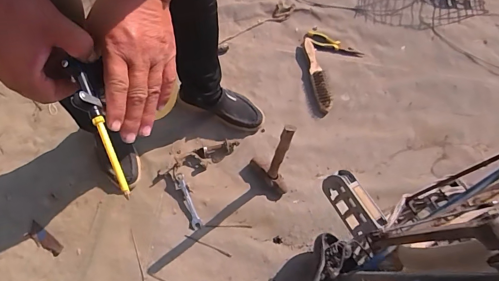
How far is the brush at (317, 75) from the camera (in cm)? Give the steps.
Edge pixels: (307, 37), (327, 114)
Actual span across the line of sight: about 24.8 cm
Span in the image = sqrt((327 - 307)^2 + (114 - 37)^2) = 80 px
Focal length: about 340 px
Distance = focal length * actual span / span in the image = 340 * 24.8 / 80 = 105.4 cm
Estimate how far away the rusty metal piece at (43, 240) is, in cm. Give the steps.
Edge pixels: (30, 227), (60, 253)
Actual span across the line of sight: about 10.6 cm
Span in the image = sqrt((60 - 30)^2 + (253 - 227)^2) = 40 px
Distance = focal length * actual span / span in the image = 340 * 10.6 / 40 = 90.1 cm
